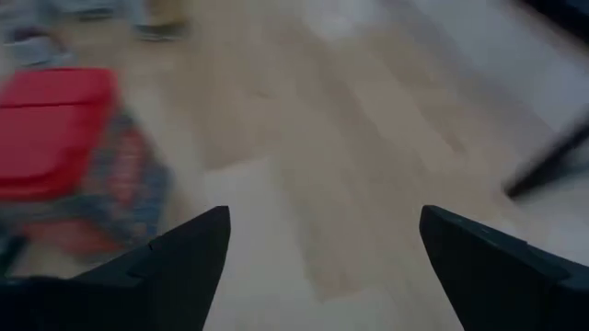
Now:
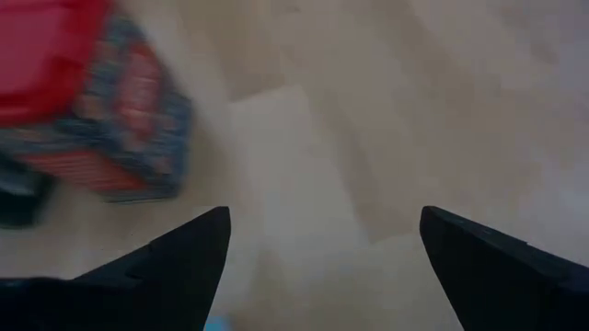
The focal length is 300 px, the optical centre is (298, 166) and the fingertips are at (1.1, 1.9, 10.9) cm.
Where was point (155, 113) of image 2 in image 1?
[137, 184]
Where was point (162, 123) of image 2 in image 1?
[142, 192]
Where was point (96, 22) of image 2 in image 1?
[100, 119]
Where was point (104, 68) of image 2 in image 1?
[101, 153]
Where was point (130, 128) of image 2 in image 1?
[116, 199]
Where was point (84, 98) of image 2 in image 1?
[82, 180]
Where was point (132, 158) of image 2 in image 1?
[115, 226]
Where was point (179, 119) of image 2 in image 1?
[157, 187]
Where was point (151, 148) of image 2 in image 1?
[131, 215]
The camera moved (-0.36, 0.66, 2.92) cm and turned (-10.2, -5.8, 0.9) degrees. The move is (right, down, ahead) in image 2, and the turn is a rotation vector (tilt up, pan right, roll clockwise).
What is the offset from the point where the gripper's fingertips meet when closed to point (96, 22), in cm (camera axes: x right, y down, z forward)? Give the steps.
In image 1: (100, 119)
Lens distortion: small
Without the rotation = (100, 119) rotated by (10.2, 5.8, -0.9) degrees = (133, 70)
Parallax in y = 70 - 22 = 48 px
Pixels from centre = 70 - 166 = -96 px
Depth = (focal length * move down - pixels from centre * move ahead) / parallax = (300 * 0.66 - (-96) * 2.92) / 48 = (198 - (-280.32)) / 48 = 478.32 / 48 = 10.0 cm
Right of the camera = (x - centre x) * depth / focal length = (96 - 298) * 10.0 / 300 = -6.7 cm
Down from the camera = (y - centre y) * depth / focal length = (22 - 166) * 10.0 / 300 = -4.8 cm
From the fingertips = (right, down, depth) - fingertips = (-6.7, -4.8, 10.0) - (1.1, 1.9, 10.9) = (-7.8, -6.7, -0.9) cm
Between the fingers? no
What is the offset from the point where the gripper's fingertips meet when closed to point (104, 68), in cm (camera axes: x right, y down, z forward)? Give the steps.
In image 1: (101, 153)
Lens distortion: small
Without the rotation = (101, 153) rotated by (10.2, 5.8, -0.9) degrees = (138, 104)
Parallax in y = 104 - 68 = 36 px
Pixels from centre = 104 - 166 = -62 px
Depth = (focal length * move down - pixels from centre * move ahead) / parallax = (300 * 0.66 - (-62) * 2.92) / 36 = (198 - (-181.04)) / 36 = 379.04 / 36 = 10.5 cm
Right of the camera = (x - centre x) * depth / focal length = (104 - 298) * 10.5 / 300 = -6.8 cm
Down from the camera = (y - centre y) * depth / focal length = (68 - 166) * 10.5 / 300 = -3.4 cm
From the fingertips = (right, down, depth) - fingertips = (-6.8, -3.4, 10.5) - (1.1, 1.9, 10.9) = (-7.9, -5.3, -0.4) cm
Between the fingers? no
